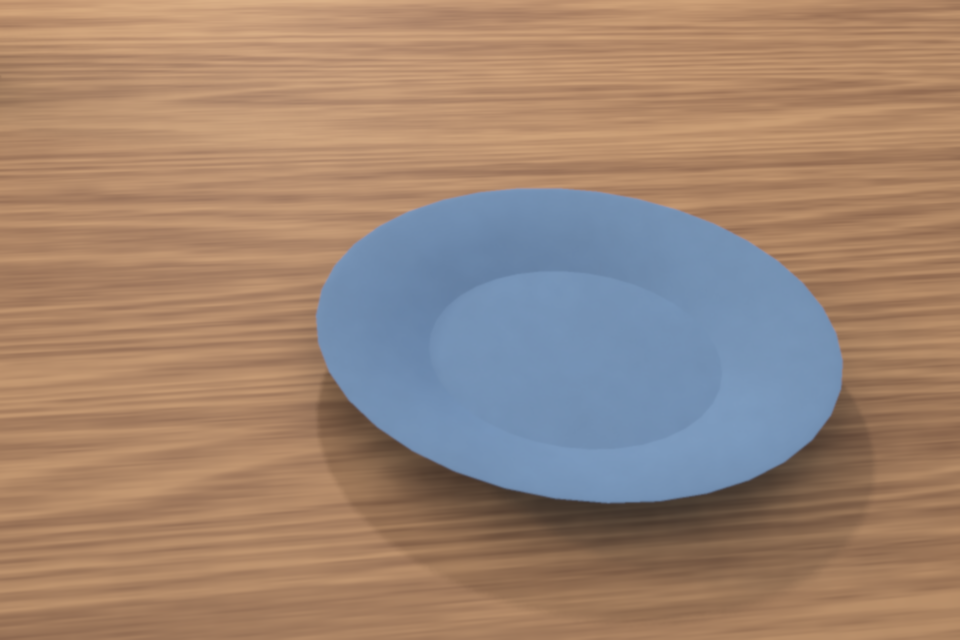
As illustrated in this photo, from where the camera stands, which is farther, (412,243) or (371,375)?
(412,243)

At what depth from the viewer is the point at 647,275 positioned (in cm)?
60.3

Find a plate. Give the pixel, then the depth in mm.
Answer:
[579, 345], 568 mm

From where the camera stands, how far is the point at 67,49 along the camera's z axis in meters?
0.73

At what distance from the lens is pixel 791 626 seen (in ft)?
1.54

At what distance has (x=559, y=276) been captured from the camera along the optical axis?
60.2cm

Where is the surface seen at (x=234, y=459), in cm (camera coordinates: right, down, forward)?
(-7.8, 4.4, 51.1)

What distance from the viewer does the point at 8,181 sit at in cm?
63.4

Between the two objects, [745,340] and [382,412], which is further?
[745,340]

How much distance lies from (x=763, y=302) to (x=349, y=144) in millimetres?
196

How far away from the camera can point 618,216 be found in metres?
0.62

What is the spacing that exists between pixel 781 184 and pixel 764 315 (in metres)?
0.12

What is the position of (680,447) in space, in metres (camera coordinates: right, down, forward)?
(0.065, 0.041, 0.519)

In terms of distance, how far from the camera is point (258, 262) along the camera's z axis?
1.974ft

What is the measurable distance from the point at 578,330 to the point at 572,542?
105 millimetres

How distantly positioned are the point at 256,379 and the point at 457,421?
0.07 meters

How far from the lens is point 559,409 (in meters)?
0.54

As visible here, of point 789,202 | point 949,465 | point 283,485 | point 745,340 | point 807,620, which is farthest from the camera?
point 789,202
